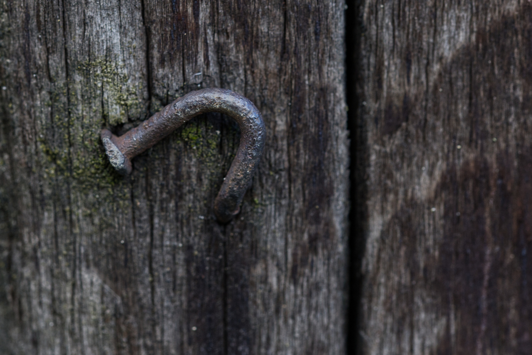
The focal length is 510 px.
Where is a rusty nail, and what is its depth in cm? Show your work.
Position in the image: (179, 118)
Endpoints: (102, 129), (262, 148)
Size in the image = √((262 - 102)² + (148 - 129)²) = 161 px
Actual size ≈ 2.9 cm
Distance from the camera = focal length × actual size / size in the image = 510 × 2.9 / 161 = 9.2 cm
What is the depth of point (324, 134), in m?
0.101
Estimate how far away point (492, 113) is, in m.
0.103
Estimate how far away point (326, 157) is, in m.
0.102
